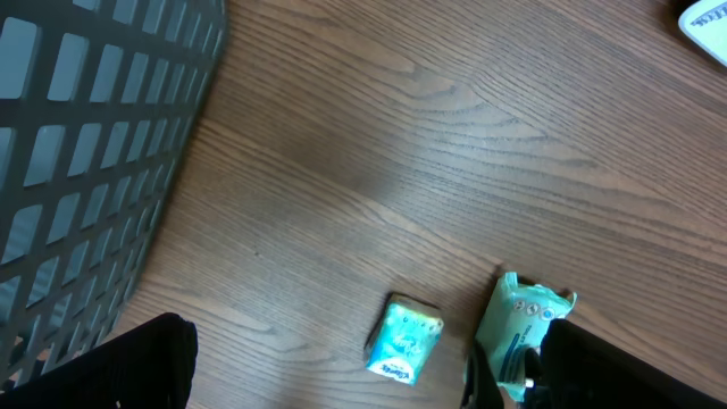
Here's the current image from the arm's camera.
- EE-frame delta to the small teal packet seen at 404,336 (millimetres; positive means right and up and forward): +37, -185, +180
